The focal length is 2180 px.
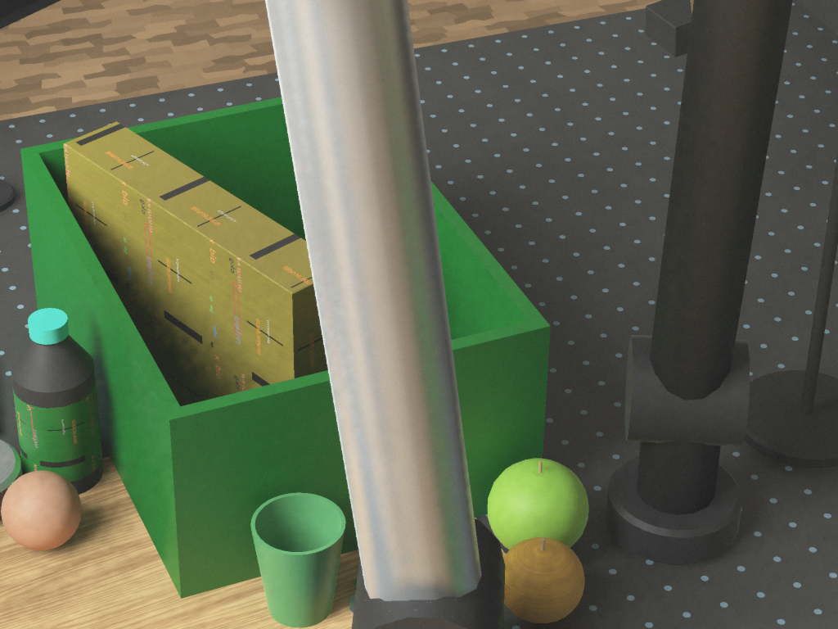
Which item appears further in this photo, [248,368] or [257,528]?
[248,368]

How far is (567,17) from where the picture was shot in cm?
414.1

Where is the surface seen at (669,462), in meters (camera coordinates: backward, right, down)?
(-1.648, 0.189, 0.112)

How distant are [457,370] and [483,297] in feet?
0.370

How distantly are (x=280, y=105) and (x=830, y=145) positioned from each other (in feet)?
2.000

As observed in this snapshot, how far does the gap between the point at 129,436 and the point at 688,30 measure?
1.881ft

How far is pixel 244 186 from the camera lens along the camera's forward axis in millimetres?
1938

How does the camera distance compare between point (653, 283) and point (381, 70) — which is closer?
point (381, 70)

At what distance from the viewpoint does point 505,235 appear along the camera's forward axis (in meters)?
2.054

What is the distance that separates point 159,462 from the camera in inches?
63.14

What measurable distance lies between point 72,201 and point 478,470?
419 mm

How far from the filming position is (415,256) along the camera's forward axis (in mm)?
1289

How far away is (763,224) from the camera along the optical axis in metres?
2.075

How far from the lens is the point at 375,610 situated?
144.1 centimetres

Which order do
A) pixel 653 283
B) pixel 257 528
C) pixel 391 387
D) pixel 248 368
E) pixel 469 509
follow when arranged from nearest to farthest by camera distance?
pixel 391 387, pixel 469 509, pixel 257 528, pixel 248 368, pixel 653 283

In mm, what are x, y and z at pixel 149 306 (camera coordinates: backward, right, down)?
(-1795, -222, -6)

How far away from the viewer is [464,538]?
1.425m
